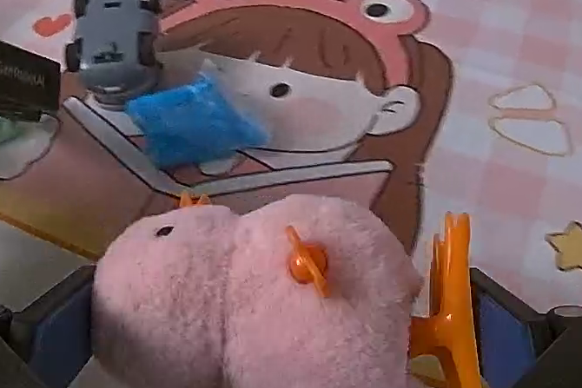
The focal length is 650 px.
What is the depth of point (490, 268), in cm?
23.5
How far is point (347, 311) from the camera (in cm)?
11.0
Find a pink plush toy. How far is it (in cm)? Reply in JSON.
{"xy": [265, 312], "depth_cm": 11.1}
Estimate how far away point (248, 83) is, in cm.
32.5
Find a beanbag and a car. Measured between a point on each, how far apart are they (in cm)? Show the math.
Beanbag: at (195, 116), depth ≈ 27.9 cm
Car: at (117, 38), depth ≈ 29.4 cm
Difference in the image plane ≈ 5.3 cm
Depth difference = 29.4 − 27.9 = 1.5 cm
Total distance = √(difference in the image plane² + depth difference²) = √(5.3² + 1.5²) = 5.5 cm
